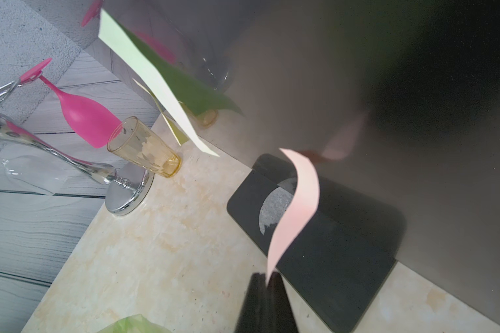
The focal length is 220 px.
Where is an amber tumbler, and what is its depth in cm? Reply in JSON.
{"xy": [143, 146], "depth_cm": 44.8}
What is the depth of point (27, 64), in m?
0.48
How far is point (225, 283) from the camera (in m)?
0.34
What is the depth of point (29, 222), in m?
0.52
